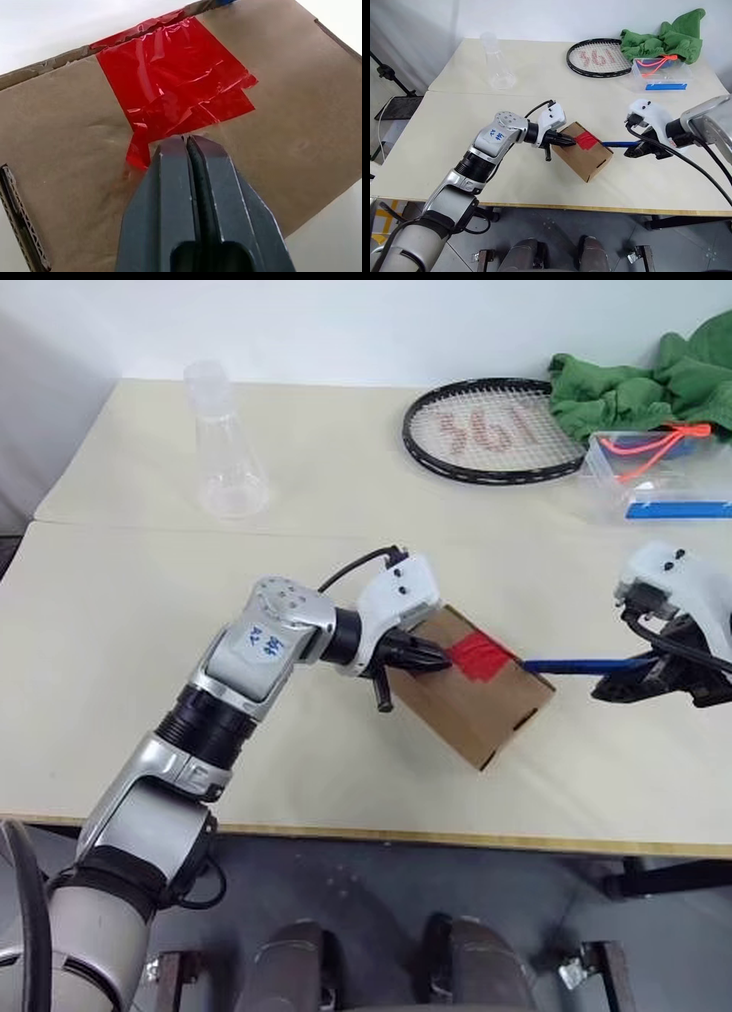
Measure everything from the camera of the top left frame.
If I'm looking through this camera, how far away is the red tape at [173, 84]? (in mm) About 126mm
Estimate the camera's range to the point at [22, 154]. (in mm) About 101mm
The point at [240, 98] is how far from the camera? (in mm) About 128mm
Is it more than 50mm from the camera to the point at [337, 188]? (yes/no) Yes
Measure how much further back the point at [138, 58] is relative to the point at [6, 167]. (in mm) About 32mm
how about the point at [221, 158], is it farther than 140mm from the camera
(yes/no) No
